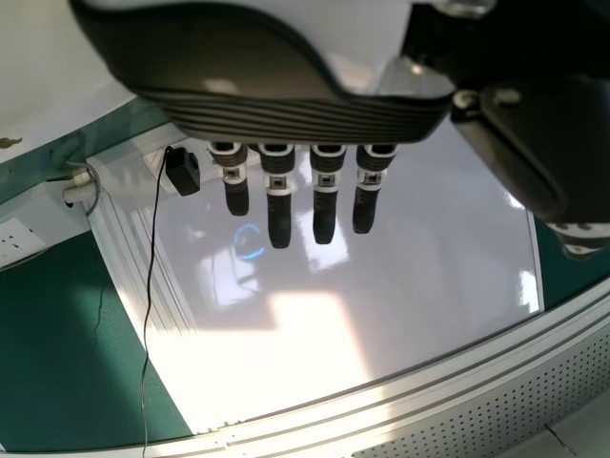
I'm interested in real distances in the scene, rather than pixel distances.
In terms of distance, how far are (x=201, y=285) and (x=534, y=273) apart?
0.618 m

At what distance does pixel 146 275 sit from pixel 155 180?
17.2 centimetres

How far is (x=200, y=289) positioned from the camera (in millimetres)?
578

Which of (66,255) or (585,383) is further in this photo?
(585,383)

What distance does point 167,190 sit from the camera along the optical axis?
0.491 m

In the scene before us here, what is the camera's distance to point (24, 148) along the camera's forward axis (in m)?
0.237

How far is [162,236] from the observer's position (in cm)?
55.3

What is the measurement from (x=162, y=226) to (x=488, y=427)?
2.615 ft

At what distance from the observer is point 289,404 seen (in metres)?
0.631

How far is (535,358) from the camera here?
26.30 inches

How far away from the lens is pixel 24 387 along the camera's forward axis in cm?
59.1

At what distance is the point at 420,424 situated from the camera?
2.161ft

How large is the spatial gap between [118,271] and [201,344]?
0.190m

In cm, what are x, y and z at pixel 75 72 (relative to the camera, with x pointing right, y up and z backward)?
(-16.8, 10.3, -21.4)

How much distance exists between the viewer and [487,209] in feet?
1.964

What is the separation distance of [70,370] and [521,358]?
3.028 feet

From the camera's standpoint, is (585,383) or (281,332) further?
(585,383)

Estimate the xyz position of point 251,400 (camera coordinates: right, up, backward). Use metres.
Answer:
(-0.115, -0.339, -0.624)

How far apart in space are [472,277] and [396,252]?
0.521 ft

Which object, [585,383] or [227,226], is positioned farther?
[585,383]

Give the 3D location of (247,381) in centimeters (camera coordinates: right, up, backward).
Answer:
(-11.9, -29.5, -61.7)
